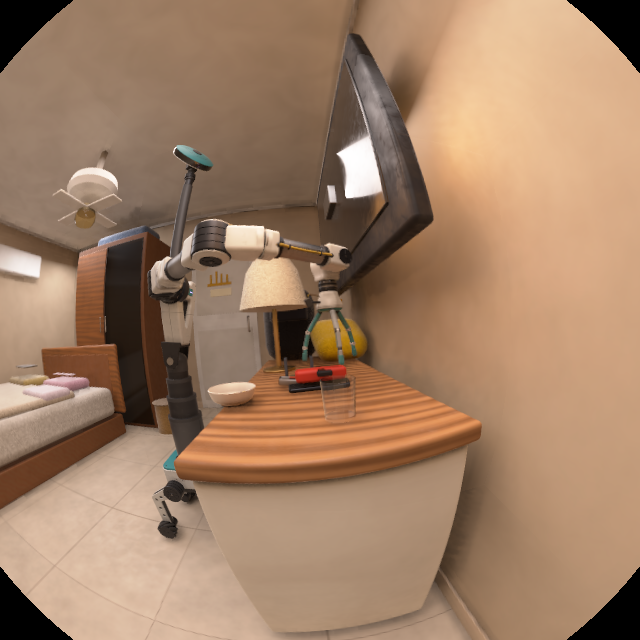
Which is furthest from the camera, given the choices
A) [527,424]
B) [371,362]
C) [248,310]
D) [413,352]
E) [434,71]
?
[371,362]

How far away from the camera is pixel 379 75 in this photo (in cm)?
38.9

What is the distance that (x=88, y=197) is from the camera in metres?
1.208

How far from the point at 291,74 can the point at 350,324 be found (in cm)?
179.5

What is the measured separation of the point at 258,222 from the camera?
3090 mm

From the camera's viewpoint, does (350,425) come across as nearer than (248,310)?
Yes

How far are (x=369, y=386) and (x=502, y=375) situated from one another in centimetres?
40.1

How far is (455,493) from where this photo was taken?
0.342m

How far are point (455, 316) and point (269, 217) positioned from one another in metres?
3.097

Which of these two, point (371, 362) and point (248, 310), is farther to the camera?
point (371, 362)

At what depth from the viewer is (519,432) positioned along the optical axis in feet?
1.045

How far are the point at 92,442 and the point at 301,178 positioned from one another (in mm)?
3515

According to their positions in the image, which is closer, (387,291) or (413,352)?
(413,352)

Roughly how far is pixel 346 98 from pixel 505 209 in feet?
2.117

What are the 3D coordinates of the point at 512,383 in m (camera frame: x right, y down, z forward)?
(0.370, 0.122, 0.354)

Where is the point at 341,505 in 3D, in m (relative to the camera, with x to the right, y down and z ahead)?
(0.036, 0.309, 0.323)

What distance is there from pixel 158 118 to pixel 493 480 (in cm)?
270.7

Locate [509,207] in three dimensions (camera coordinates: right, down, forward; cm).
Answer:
(34.6, -20.6, 31.6)

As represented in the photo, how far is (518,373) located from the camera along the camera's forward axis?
1.114ft

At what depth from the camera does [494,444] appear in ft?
1.261

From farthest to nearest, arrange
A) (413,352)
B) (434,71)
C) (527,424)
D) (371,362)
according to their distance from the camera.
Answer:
1. (371,362)
2. (413,352)
3. (434,71)
4. (527,424)

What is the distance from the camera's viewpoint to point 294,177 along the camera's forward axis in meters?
2.484

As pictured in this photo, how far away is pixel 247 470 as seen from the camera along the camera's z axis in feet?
0.980
